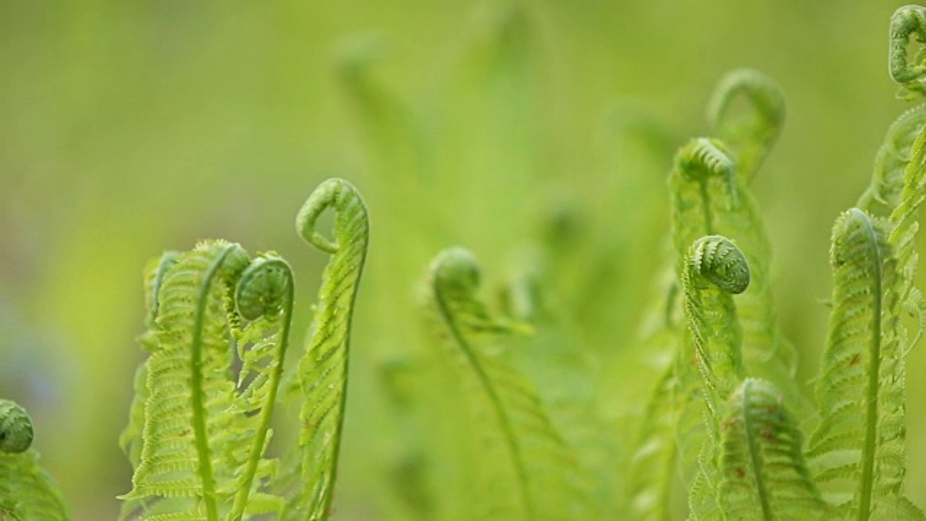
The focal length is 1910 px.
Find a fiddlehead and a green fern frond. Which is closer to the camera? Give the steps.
Fiddlehead: pixel (715, 311), depth ≈ 75.3 cm
Green fern frond: pixel (742, 225), depth ≈ 83.0 cm
Compare the depths: 75.3 < 83.0
Answer: fiddlehead
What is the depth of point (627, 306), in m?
1.23
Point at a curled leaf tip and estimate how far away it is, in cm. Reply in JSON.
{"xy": [319, 206], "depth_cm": 75.1}
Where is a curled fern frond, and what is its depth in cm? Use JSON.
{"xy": [149, 346], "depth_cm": 79.0}
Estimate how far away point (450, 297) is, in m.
0.86
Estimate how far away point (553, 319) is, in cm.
104.0
